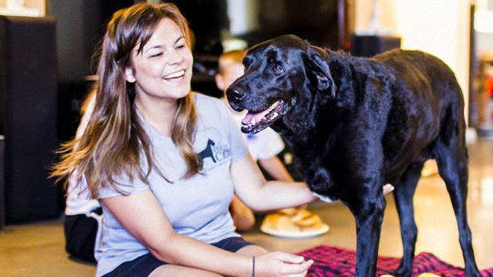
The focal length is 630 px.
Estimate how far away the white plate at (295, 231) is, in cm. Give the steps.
Opposite edges: (261, 231), (329, 229)
Real size ≈ 33.1 cm
Apparent size = sqrt((329 - 261)^2 + (231 - 229)^2) = 68 px
Depth = focal length * real size / apparent size = 630 * 33.1 / 68 = 306.7 cm
